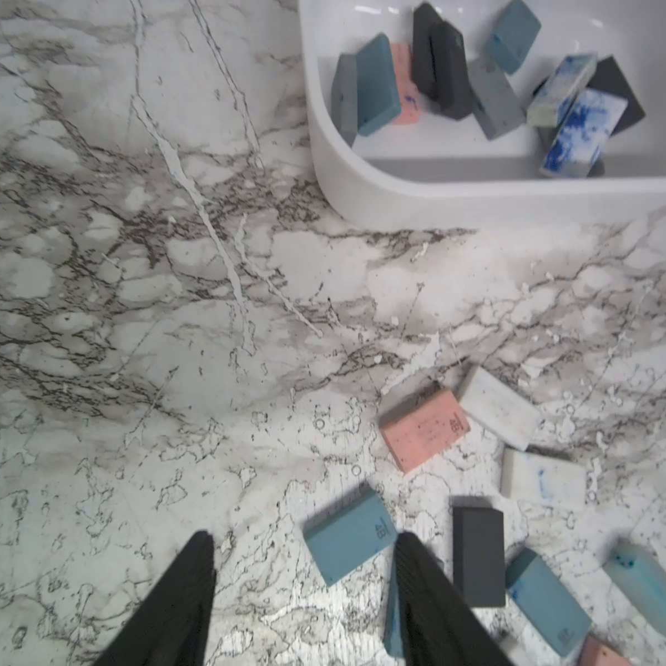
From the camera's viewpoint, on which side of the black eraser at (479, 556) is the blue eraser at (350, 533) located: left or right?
left
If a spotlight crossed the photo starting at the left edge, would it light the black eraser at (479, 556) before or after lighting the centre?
after
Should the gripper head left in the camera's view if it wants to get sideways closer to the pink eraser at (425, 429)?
no
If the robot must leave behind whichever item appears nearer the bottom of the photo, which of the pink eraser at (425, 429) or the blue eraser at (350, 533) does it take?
the pink eraser
